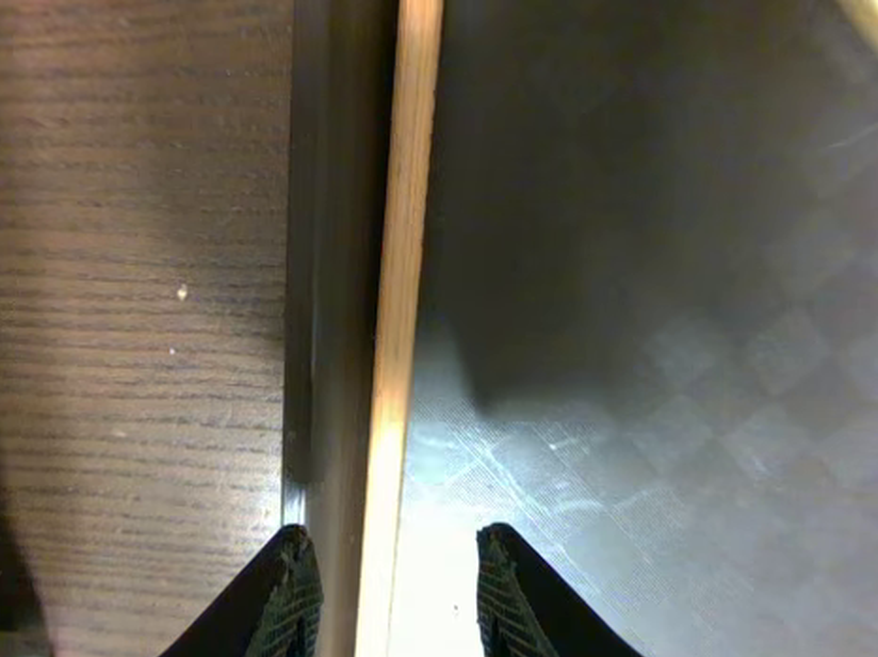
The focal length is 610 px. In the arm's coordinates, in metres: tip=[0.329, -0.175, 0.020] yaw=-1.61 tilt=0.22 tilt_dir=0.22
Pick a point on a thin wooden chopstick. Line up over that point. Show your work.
Thin wooden chopstick: at (398, 322)
Going straight down, the gripper lands at: (391, 484)
Offset right in the picture ≈ 0.002 m
Offset up in the picture ≈ 0.033 m
Picture right, in the arm's axes = (cos(yaw), sin(yaw)) = (cos(-1.61), sin(-1.61)) = (-0.039, -0.999)
Picture up, in the arm's axes = (-sin(yaw), cos(yaw)) = (0.999, -0.039)
Move = offset right × picture right + offset up × picture up = 0.002 × (-0.039, -0.999) + 0.033 × (0.999, -0.039) = (0.033, -0.003) m
Goal = tip + move = (0.329, -0.175) + (0.033, -0.003) = (0.362, -0.178) m
Length of the move = √(0.033² + (-0.003)²) = 0.033 m
Lined up already (within 0.02 m)? 0.033 ≥ 0.02, so no
